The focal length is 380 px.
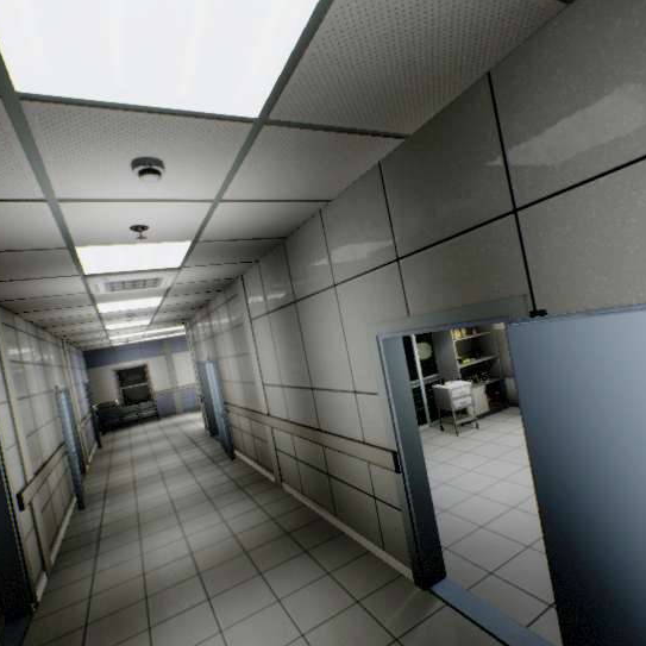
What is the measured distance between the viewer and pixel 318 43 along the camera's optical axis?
1.53 m

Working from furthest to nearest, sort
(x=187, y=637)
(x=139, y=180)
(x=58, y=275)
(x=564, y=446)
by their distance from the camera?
1. (x=58, y=275)
2. (x=187, y=637)
3. (x=139, y=180)
4. (x=564, y=446)

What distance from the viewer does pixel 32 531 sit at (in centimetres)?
423

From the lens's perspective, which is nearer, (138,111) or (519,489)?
(138,111)

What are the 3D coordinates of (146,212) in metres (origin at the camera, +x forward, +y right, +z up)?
(2.82, -1.27, 0.79)

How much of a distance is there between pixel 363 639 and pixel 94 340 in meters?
11.5

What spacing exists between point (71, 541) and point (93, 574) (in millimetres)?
1352

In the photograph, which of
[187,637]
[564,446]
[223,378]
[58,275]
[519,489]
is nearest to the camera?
[564,446]

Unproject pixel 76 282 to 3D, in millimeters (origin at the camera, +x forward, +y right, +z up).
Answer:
(4391, -2790, 447)

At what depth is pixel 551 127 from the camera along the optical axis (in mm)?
1709

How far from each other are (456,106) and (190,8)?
1.43 m

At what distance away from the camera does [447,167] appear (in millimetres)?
2227

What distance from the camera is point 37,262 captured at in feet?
11.3

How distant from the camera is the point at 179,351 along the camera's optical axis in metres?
16.7

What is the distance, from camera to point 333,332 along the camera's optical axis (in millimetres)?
3670

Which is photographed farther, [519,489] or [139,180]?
[519,489]

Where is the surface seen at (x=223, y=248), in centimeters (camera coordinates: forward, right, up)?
(412, -106, 79)

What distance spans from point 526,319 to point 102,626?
427cm

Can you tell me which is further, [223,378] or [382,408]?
[223,378]

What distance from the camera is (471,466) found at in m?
5.14

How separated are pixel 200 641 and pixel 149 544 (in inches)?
87.3

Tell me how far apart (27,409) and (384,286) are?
17.0 feet

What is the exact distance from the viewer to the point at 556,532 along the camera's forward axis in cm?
181
